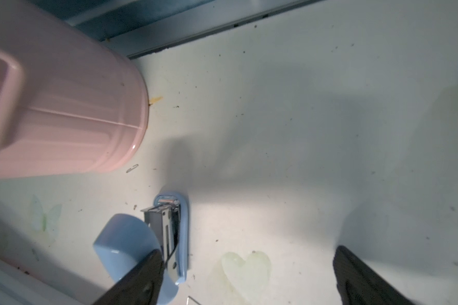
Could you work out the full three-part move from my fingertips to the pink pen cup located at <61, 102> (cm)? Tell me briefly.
Approximately 8.4 centimetres to the left, 7.3 centimetres up and 1.7 centimetres forward.
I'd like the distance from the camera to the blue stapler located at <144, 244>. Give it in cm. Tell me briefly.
8.5 centimetres from the camera.
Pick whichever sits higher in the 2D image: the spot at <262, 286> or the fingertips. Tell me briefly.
In the 2D image, the fingertips appear higher than the spot at <262, 286>.
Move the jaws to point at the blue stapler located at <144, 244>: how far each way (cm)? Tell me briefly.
Approximately 4.9 centimetres to the left and 1.4 centimetres up.
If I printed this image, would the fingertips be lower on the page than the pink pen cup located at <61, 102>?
Yes.
